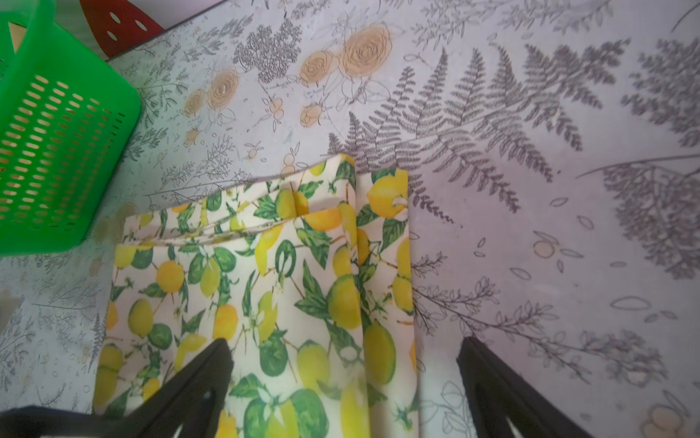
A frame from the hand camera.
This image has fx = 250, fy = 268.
Query: What depth direction, closer to the camera or farther from it, takes the lemon cloth at (278,269) to the green basket at (71,107)?
a: farther
b: closer
Result: a: farther
Query: To bring the lemon cloth at (278,269) over to the green basket at (71,107), does the robot need to move it down or up in the image?
a: up
b: down
Result: a: up
Query: Moving the green basket at (71,107) horizontally to reach the lemon cloth at (278,269): right or left?
a: right
b: left
Result: a: right
